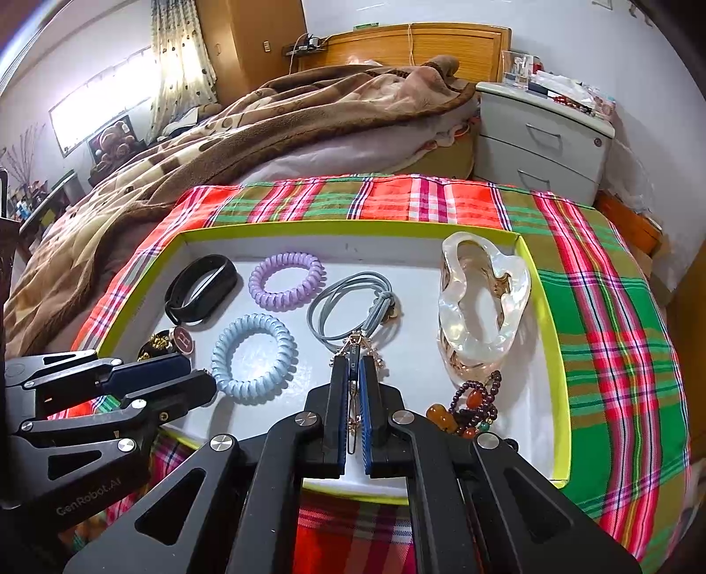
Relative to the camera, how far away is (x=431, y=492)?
0.159 ft

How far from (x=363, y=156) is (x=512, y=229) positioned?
0.376 metres

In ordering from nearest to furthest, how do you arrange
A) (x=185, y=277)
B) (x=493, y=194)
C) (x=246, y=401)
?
(x=246, y=401) < (x=185, y=277) < (x=493, y=194)

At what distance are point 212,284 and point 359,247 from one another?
10.8 cm

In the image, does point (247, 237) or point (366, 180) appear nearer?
point (247, 237)

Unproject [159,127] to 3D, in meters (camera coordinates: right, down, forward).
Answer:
(-1.567, -1.382, 1.483)

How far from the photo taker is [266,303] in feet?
0.573

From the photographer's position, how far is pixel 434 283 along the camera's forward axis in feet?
0.567

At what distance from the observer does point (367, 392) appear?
0.091m

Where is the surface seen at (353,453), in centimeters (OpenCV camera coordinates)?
(0.1, 7.3, 11.2)

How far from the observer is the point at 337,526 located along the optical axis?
0.298 ft

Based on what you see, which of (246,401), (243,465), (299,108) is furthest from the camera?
(299,108)

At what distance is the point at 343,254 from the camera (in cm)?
19.3

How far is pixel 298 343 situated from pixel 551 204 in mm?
288

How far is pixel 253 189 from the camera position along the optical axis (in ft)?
0.968

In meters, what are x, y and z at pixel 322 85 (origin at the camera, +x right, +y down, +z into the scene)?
(-0.129, -0.940, 0.938)

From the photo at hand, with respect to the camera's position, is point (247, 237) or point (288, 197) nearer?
point (247, 237)

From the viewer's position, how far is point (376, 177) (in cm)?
27.7

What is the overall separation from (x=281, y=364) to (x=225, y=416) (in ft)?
0.150

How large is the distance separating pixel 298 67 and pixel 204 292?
6.507ft

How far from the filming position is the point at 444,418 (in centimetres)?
9.9

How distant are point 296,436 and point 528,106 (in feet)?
2.646

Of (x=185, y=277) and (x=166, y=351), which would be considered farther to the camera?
(x=185, y=277)
